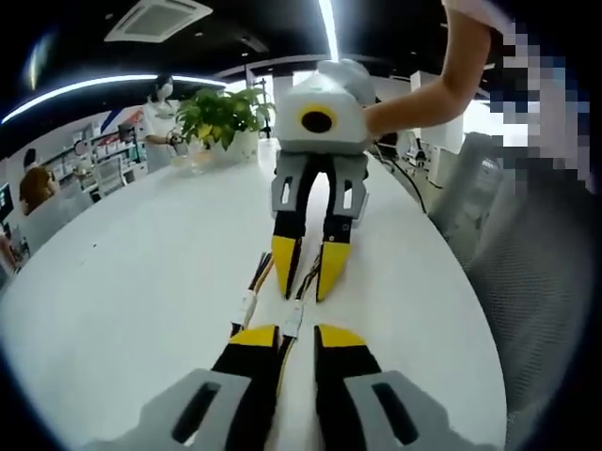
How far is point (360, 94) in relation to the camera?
128mm

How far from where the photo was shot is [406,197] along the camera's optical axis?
0.355 meters

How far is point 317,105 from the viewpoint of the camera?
12.2 centimetres

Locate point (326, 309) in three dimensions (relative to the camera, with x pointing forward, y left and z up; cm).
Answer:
(15.0, -2.1, -6.2)

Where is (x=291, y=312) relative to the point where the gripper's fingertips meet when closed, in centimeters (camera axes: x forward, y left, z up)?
(2.5, 0.5, -1.3)

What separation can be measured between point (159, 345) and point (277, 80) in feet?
20.713

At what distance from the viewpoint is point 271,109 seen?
678 mm

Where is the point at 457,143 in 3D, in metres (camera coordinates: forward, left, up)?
(3.016, -3.478, 1.970)

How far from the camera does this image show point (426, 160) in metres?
3.460

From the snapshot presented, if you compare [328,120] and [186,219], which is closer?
[328,120]

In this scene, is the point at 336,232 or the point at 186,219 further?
the point at 186,219

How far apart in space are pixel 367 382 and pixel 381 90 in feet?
19.797

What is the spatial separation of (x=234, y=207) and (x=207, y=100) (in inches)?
19.99

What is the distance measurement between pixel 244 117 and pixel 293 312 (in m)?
0.670

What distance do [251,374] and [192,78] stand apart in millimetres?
6438

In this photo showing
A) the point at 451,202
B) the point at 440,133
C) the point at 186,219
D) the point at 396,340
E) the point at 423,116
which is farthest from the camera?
the point at 440,133

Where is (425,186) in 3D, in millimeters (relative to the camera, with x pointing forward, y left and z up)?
(2912, -2192, 802)

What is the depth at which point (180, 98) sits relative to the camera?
432.5 cm

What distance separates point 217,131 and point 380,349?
684 mm

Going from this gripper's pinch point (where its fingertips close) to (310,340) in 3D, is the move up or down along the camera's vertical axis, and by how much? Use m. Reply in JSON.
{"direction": "down", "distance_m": 0.027}

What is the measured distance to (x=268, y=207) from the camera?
0.328 meters

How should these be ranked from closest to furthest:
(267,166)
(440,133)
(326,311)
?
1. (326,311)
2. (267,166)
3. (440,133)

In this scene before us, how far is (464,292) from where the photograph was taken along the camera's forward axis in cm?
14.2

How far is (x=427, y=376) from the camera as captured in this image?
8.7 cm

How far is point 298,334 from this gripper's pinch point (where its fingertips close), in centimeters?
2.5

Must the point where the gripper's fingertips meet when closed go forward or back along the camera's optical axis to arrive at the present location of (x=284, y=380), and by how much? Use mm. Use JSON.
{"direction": "back", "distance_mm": 24}

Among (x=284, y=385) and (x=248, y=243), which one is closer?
(x=284, y=385)
